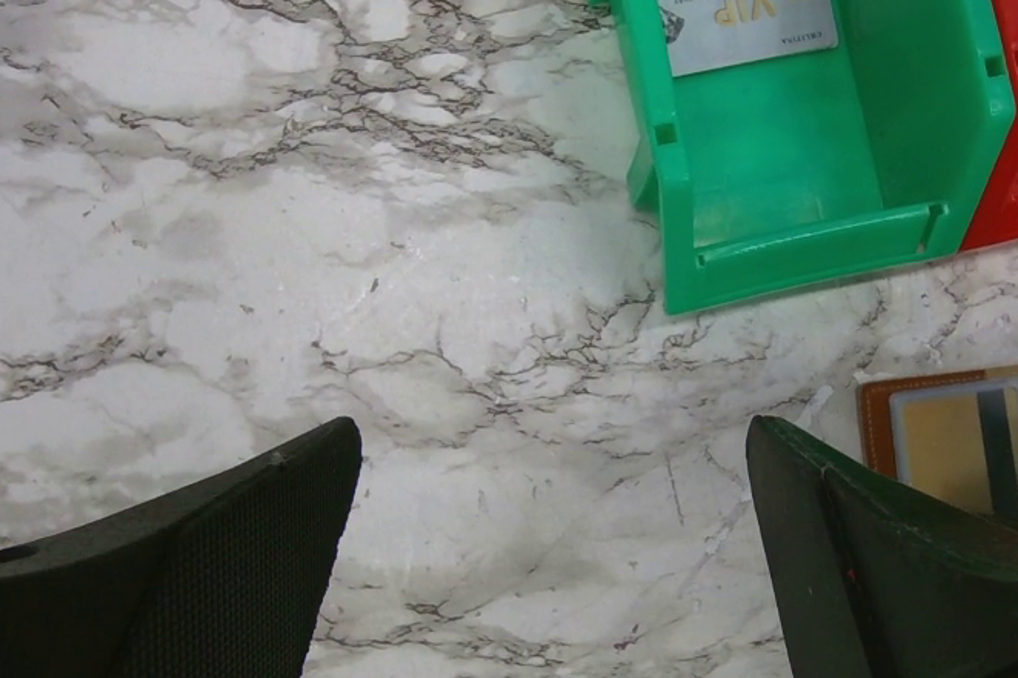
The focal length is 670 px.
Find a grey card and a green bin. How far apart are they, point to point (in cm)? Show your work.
Grey card: pixel (740, 16), depth ≈ 28.7 cm
Green bin: pixel (817, 154), depth ≈ 29.1 cm
Difference in the image plane ≈ 6.8 cm
Depth difference = 29.1 − 28.7 = 0.4 cm
Total distance = √(difference in the image plane² + depth difference²) = √(6.8² + 0.4²) = 6.8 cm
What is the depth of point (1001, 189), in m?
0.241
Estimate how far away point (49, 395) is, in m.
0.282
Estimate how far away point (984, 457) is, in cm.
28.6
